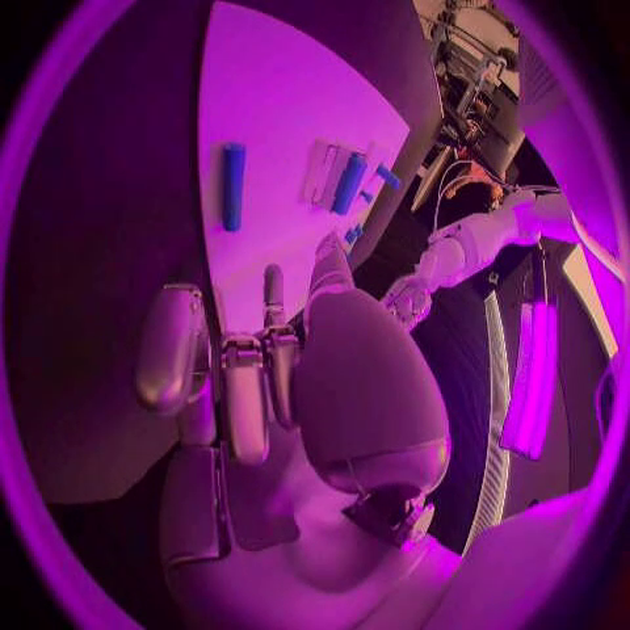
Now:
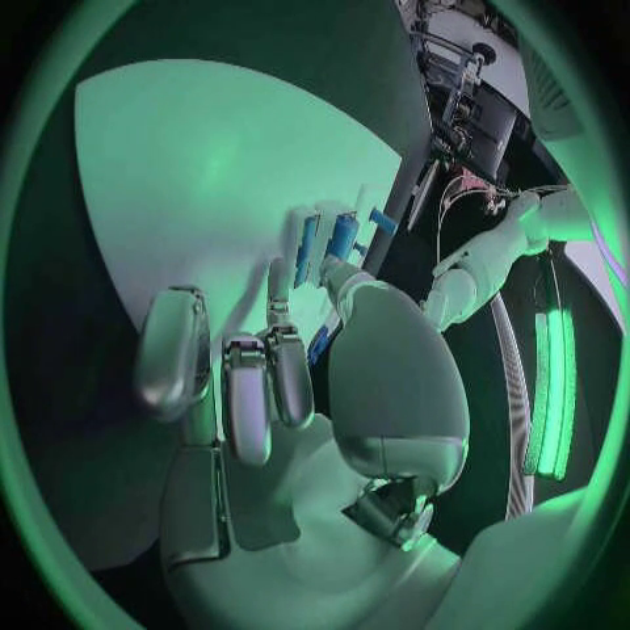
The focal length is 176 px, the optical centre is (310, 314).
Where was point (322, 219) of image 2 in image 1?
[339, 152]
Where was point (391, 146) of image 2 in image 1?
[401, 116]
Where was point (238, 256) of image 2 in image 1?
[279, 158]
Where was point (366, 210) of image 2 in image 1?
[374, 163]
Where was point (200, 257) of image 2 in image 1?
[256, 146]
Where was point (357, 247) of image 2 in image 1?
[363, 194]
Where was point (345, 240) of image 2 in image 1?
[356, 173]
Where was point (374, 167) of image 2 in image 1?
[384, 128]
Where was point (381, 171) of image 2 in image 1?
[389, 134]
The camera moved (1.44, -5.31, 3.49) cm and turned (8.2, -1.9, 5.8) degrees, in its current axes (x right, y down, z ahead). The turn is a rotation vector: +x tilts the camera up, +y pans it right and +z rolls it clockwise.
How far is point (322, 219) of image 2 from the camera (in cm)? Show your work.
In image 1: (339, 152)
Lens distortion: too large to triangulate
Depth ≈ 12.9 cm
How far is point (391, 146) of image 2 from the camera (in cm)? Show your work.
In image 1: (401, 116)
Lens distortion: too large to triangulate
Depth ≈ 19.4 cm
